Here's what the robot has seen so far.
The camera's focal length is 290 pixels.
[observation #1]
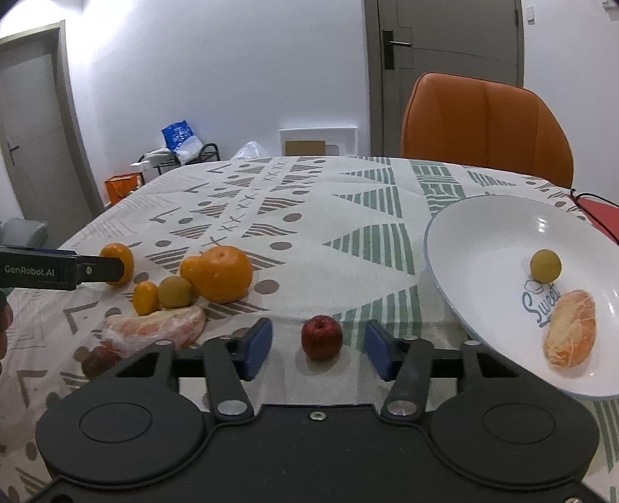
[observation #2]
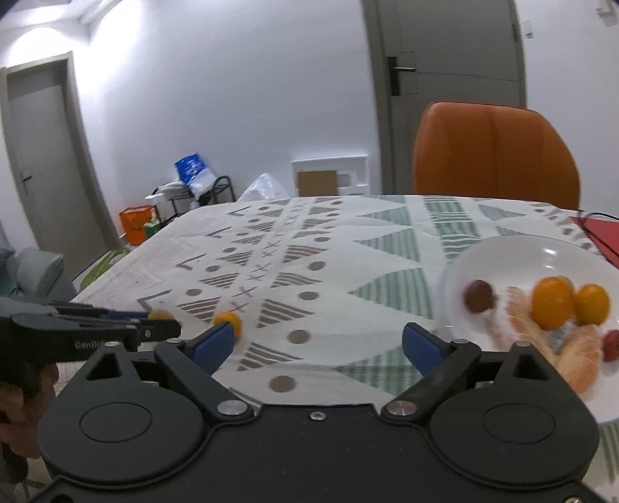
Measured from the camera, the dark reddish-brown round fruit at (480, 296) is 19.6 centimeters away.
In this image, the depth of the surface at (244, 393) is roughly 18.5 centimeters.
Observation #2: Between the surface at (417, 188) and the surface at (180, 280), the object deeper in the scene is the surface at (417, 188).
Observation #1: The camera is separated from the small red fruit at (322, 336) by 15.2 centimeters.
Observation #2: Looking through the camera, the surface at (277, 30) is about 131.3 centimeters away.
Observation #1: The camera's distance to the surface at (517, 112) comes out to 54.0 centimeters.
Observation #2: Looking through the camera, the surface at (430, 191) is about 59.4 centimeters away.
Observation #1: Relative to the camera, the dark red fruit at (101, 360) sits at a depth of 13.7 centimeters.
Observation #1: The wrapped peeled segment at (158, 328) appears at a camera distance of 15.8 centimeters.
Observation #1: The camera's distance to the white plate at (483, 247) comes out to 21.1 centimeters.
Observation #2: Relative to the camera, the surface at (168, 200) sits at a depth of 189.6 centimeters.
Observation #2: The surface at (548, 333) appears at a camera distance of 17.0 centimeters.
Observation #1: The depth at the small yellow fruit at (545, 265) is 17.1 centimeters.
